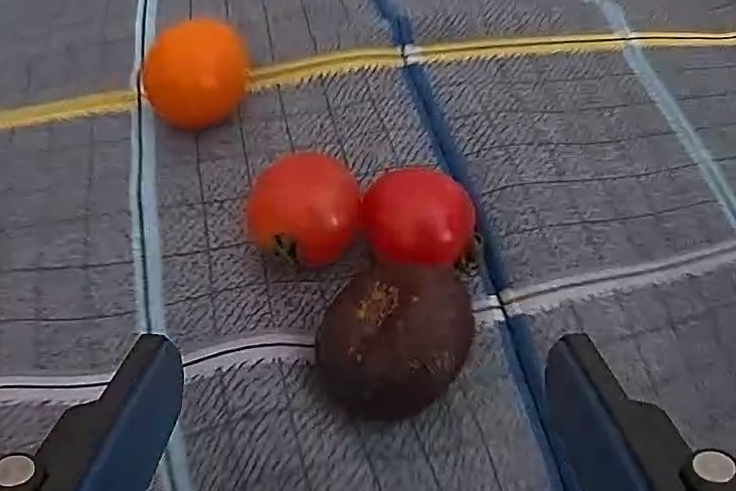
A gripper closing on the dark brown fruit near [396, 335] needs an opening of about 3.7 centimetres.
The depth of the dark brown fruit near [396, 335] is 14.1 centimetres.
